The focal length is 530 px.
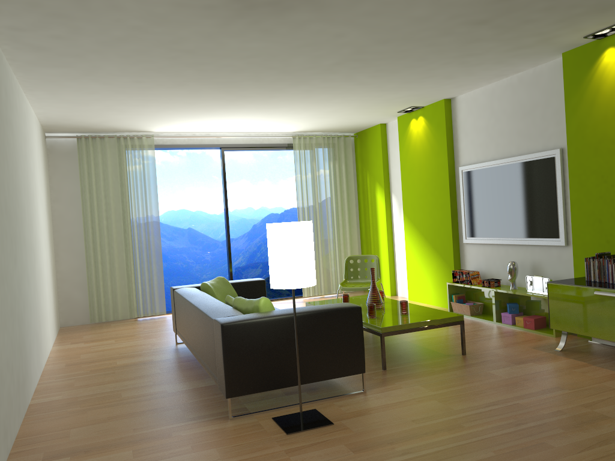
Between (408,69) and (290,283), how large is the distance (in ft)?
9.59

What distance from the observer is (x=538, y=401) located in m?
3.39

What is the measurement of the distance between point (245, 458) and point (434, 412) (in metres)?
1.23

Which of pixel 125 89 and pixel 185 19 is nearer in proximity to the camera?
pixel 185 19

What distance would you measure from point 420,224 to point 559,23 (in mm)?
3522

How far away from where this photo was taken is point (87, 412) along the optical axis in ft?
12.2

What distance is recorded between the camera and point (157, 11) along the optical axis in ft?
11.1

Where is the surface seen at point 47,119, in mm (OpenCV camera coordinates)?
(-3071, -1317, 6297)

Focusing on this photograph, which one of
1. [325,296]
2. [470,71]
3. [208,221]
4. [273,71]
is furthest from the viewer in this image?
[208,221]

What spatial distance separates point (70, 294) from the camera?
731 cm

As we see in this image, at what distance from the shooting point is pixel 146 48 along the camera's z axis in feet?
13.4

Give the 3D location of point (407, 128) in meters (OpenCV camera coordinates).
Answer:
(1.39, -1.41, 7.40)

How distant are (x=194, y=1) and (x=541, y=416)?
3260mm

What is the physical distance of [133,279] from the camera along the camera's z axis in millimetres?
7481

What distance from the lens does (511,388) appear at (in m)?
3.68

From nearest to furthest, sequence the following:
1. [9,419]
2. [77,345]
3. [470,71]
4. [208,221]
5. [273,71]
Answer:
[9,419], [273,71], [470,71], [77,345], [208,221]

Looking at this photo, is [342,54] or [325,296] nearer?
[342,54]

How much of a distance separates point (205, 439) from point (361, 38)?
10.1 ft

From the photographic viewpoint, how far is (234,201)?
1438 cm

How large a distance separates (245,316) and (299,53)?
2.25 m

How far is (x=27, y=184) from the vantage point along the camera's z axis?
4.88m

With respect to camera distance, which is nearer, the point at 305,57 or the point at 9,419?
the point at 9,419

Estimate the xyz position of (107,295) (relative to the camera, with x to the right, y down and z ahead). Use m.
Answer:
(-2.76, 0.89, 7.36)
